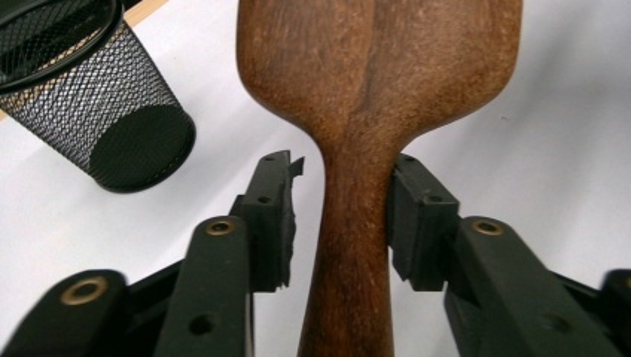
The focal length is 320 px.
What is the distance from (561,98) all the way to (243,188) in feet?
0.72

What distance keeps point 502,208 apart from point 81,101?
0.772ft

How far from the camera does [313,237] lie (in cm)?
18.8

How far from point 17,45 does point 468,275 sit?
0.25 m

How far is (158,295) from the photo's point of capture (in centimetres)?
6.5

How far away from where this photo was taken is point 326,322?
8.7cm

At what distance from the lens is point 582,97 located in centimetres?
21.2

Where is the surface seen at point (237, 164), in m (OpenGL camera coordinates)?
(-0.055, 0.010, -0.227)

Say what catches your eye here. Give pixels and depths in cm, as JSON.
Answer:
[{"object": "brush handle", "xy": [356, 246], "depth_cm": 8.8}]

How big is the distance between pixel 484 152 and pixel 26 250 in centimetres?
30.7

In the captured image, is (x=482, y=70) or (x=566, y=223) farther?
(x=566, y=223)

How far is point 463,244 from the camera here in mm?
69

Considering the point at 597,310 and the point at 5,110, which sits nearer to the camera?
the point at 597,310

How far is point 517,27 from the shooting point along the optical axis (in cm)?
8.9

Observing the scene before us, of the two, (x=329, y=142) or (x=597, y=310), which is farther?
(x=329, y=142)

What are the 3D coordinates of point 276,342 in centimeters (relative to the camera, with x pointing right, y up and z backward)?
(-2.0, -8.2, -16.0)

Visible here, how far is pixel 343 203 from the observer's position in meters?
0.09

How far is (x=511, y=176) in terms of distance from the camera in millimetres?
189
